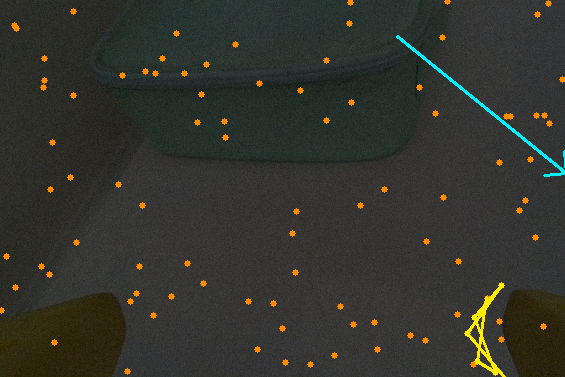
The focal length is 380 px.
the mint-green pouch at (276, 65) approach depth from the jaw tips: 15 cm
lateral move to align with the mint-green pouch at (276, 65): left by 2 cm
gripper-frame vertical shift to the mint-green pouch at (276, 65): up by 3 cm
